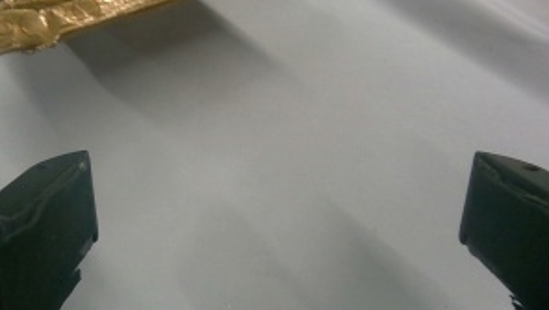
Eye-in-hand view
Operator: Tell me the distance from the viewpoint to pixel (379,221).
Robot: Approx. 135 millimetres
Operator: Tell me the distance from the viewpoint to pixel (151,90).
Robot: Approx. 153 millimetres
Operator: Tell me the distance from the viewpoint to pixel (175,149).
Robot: Approx. 142 millimetres
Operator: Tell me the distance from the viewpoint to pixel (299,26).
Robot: Approx. 174 millimetres
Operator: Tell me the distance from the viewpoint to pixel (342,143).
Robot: Approx. 148 millimetres
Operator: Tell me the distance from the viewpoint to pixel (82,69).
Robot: Approx. 155 millimetres
